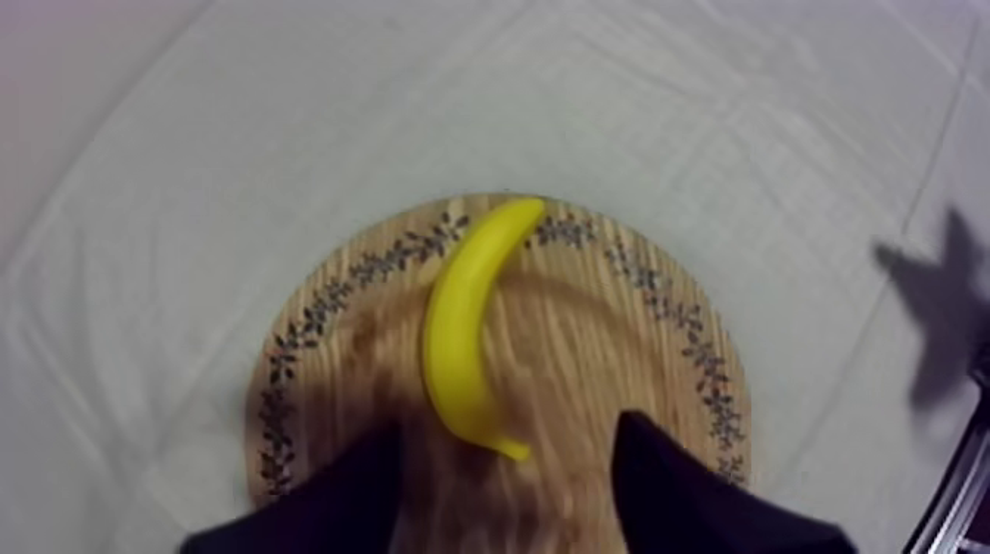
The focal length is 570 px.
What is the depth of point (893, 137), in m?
0.372
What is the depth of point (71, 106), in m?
0.397
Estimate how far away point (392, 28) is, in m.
0.395
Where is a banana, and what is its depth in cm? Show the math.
Pixel: (461, 397)
Opposite edges: (472, 442), (487, 215)
Size in pixels = sqrt((487 - 472)**2 + (442 - 215)**2) = 227 px
Physical size ~ 13.5 cm
Distance from the camera = focal length * physical size / size in pixels = 570 * 13.5 / 227 = 33.9 cm
